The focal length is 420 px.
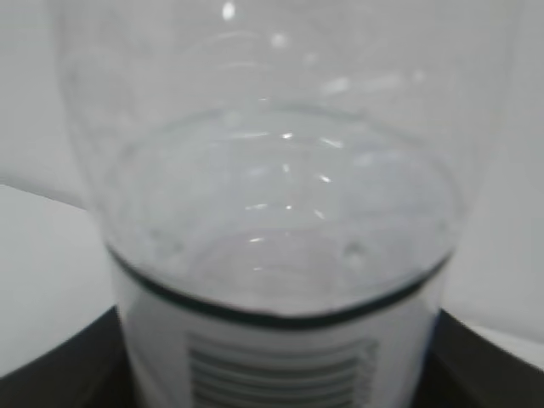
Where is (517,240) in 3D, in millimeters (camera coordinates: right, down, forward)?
(212, 46, 367)

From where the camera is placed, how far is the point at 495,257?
1.251ft

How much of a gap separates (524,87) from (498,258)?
155mm

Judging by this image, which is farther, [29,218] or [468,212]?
[29,218]

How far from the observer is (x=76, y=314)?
0.388 m

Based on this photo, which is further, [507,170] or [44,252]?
[44,252]

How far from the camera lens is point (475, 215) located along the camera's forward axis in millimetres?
370

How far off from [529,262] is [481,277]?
1.68 inches

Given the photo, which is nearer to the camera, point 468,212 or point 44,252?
point 468,212

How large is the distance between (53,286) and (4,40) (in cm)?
23.8

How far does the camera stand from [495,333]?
1.318 ft

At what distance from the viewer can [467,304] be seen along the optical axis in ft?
1.354

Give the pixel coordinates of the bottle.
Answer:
(280, 213)

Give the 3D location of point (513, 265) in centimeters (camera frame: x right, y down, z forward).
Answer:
(21.5, 6.9, 37.8)

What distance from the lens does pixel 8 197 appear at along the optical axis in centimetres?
55.4

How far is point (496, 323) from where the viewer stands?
0.410m

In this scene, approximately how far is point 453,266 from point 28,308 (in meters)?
0.401

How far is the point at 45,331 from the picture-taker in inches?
14.53
